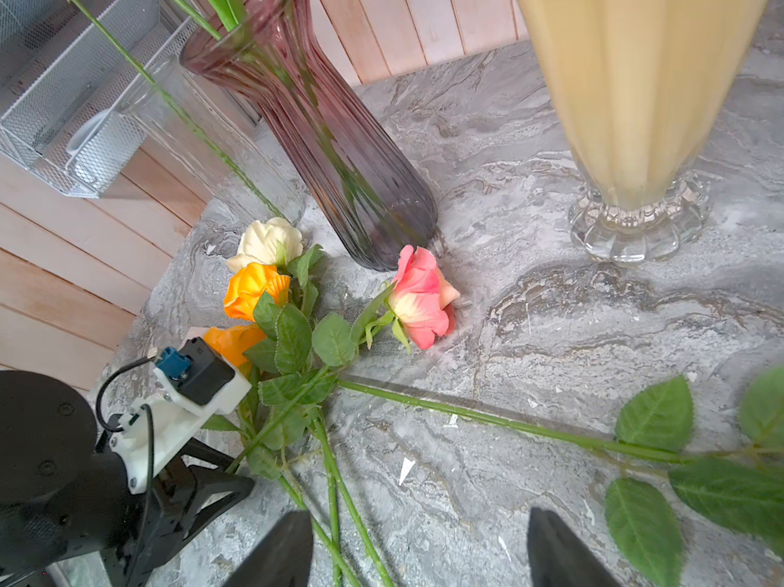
How far to the side of the end effector does the long leafy stem near <485, 418> lie in cm? Roughly is fine. Answer in a sentence.
Relative to the jaws, the side-to-side position of the long leafy stem near <485, 418> is 4 centimeters to the right.
how far ahead along the gripper direction is the long leafy stem near <485, 418>
(in cm) Roughly is fine. Answer in a sentence.
The forward distance from the fingertips along the gripper's axis to the long leafy stem near <485, 418> is 15 centimeters.
